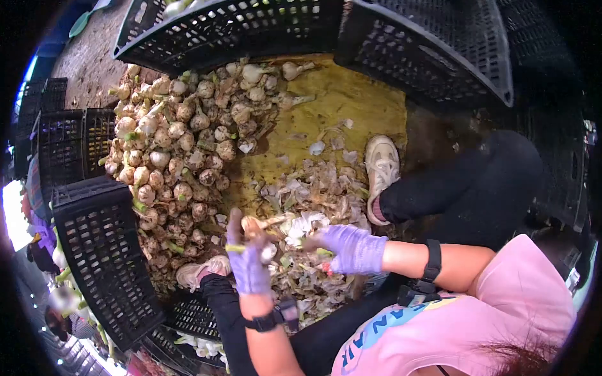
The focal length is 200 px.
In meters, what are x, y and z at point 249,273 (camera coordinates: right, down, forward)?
(-0.084, 0.138, 0.290)

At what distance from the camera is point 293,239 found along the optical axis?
1.602ft

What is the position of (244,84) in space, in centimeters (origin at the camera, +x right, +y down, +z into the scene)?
(-14.3, -25.9, 43.1)

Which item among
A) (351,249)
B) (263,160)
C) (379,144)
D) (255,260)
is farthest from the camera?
(263,160)

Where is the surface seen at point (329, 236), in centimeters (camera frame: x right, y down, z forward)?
(4.4, 7.5, 29.8)

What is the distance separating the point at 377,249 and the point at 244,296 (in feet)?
0.750

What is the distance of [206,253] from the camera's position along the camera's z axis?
64.2cm

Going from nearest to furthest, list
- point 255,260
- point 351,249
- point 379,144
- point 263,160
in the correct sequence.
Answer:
point 351,249 < point 255,260 < point 379,144 < point 263,160

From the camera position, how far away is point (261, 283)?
0.302 metres

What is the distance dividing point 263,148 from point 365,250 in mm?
394

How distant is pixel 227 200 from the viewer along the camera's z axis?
59.2 centimetres

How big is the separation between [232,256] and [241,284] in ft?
0.171

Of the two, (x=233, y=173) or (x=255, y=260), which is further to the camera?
(x=233, y=173)

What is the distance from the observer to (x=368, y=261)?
248mm

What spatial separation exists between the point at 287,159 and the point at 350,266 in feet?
1.147

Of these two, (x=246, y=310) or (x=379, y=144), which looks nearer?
(x=246, y=310)

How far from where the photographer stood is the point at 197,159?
0.471 m

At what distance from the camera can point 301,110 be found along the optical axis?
0.503m

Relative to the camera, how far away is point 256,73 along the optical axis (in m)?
0.391

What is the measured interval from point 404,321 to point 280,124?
51.5cm

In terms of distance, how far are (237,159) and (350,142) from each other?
32.3 cm

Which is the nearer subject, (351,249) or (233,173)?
(351,249)

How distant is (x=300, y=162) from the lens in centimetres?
53.1
